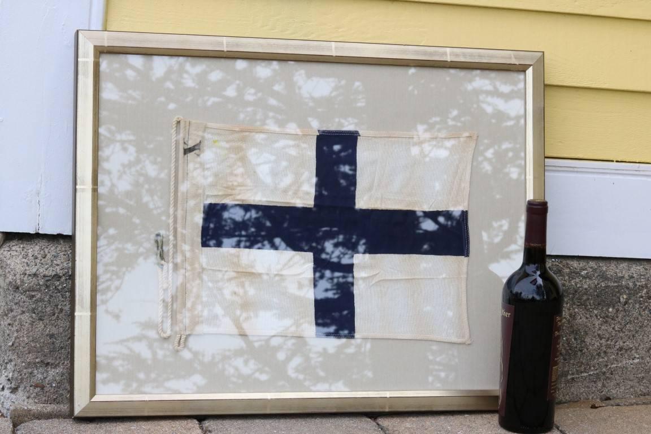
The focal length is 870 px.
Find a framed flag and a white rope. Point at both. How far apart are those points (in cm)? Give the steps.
Framed flag: pixel (296, 222), depth ~ 117.7 cm
White rope: pixel (173, 224), depth ~ 116.0 cm
Offset in the image plane ~ 16.4 cm
Depth offset = 117.7 - 116.0 = 1.7 cm
Total distance = sqrt(offset in the image plane**2 + depth offset**2) = sqrt(16.4**2 + 1.7**2) = 16.5 cm
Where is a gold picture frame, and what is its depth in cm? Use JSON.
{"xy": [279, 53], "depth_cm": 117.0}
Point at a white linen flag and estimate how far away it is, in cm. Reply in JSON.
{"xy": [321, 231], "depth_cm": 118.1}
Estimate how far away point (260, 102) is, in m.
1.17
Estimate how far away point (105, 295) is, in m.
1.15
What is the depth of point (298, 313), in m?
1.18
